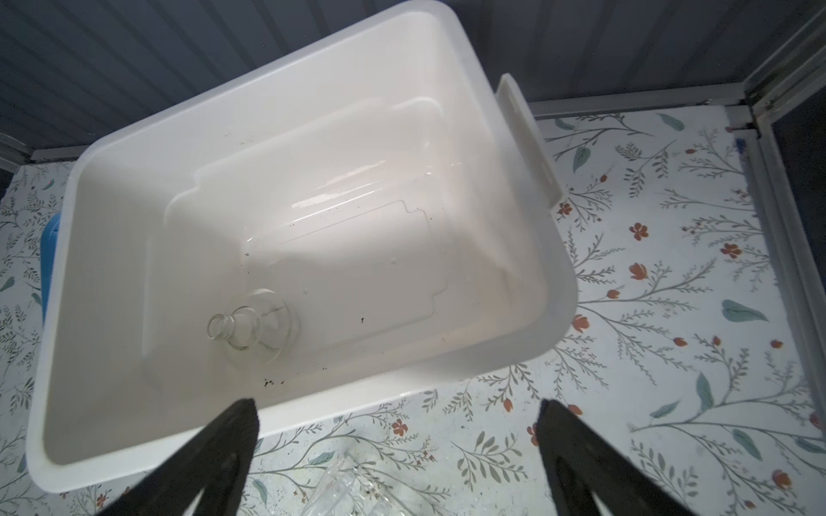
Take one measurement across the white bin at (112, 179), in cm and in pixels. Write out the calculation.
Actual span ≈ 23.1 cm
Opposite edges: (224, 84), (320, 418)
Span in the image = √((320 − 224)² + (418 − 84)²) = 348 px
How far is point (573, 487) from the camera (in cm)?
8.1
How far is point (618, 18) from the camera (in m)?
0.282
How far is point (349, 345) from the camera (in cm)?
32.2
